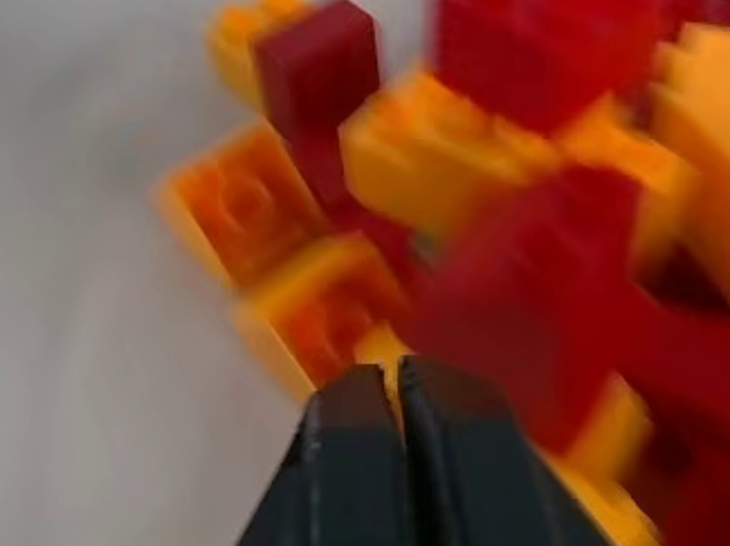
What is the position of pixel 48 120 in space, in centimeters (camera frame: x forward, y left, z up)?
(25.7, 9.2, 4.4)

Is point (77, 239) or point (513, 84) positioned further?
point (77, 239)

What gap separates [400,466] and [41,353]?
6.20 inches

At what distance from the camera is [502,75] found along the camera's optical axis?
0.162 m

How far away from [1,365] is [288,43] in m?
0.103

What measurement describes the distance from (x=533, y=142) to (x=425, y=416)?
9.7 cm

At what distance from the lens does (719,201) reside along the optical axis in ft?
0.561

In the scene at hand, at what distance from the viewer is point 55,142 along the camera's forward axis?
251 mm

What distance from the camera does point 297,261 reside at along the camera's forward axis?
20.6 cm

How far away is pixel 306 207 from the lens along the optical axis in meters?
0.209

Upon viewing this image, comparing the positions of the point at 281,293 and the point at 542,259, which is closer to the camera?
the point at 542,259

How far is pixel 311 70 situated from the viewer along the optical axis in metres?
0.213

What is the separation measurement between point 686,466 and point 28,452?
13.6 cm

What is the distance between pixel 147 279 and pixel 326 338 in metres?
0.059

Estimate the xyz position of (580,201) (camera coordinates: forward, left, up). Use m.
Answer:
(0.137, -0.033, 0.011)

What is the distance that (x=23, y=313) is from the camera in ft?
0.705

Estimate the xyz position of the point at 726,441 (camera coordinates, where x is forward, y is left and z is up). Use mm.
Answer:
(143, -59, -27)

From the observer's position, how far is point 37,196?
239mm

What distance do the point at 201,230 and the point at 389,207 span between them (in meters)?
0.046

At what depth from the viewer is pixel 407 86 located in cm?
17.9
